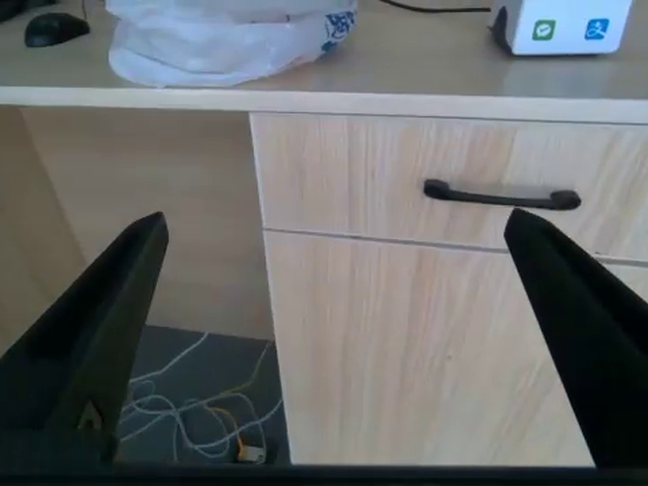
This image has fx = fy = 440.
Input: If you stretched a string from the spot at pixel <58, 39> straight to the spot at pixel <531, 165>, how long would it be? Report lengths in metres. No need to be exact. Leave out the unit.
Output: 0.58
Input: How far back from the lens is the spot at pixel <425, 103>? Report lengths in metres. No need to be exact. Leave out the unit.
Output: 0.33
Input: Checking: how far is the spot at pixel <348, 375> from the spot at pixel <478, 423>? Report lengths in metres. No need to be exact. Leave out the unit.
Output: 0.19
